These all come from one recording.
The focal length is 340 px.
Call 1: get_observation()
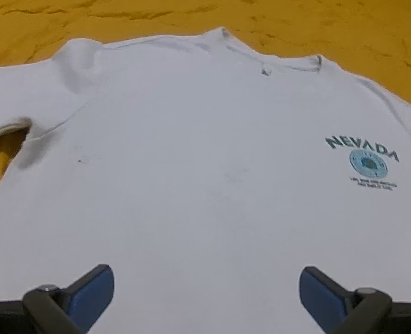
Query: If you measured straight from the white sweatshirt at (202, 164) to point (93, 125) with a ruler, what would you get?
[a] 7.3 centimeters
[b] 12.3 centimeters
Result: b
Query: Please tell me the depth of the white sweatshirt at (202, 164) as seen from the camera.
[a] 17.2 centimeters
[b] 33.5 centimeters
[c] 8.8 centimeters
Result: b
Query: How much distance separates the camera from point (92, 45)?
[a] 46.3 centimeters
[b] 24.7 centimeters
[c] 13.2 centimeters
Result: a
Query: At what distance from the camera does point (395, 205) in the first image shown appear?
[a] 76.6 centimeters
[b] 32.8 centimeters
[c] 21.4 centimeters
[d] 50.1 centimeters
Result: b
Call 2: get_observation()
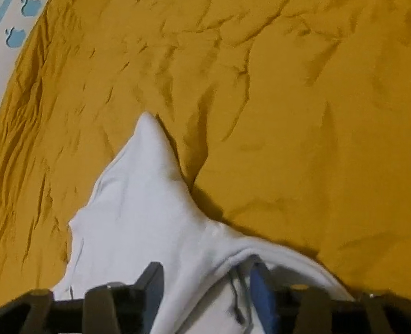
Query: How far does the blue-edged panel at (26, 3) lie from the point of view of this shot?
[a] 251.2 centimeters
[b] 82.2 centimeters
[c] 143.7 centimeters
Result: c
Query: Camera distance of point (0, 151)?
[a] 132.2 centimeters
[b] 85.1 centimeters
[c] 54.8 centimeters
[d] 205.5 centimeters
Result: a
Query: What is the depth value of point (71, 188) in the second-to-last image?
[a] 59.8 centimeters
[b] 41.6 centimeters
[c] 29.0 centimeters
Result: c
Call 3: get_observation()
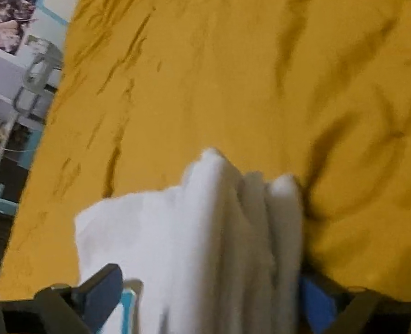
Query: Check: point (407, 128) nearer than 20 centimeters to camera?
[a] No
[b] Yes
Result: b
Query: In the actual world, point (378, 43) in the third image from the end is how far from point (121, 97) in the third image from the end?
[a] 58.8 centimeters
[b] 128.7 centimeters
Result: a
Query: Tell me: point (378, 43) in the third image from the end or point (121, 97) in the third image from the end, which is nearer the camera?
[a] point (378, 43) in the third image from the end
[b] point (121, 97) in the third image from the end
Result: b
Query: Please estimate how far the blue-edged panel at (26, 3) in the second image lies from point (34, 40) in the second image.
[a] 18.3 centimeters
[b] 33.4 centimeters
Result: b
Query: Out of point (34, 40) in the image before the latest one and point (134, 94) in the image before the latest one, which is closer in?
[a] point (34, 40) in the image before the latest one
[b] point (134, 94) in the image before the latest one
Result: b
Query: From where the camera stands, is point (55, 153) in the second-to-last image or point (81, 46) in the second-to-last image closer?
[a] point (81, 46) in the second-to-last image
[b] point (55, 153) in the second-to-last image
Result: b
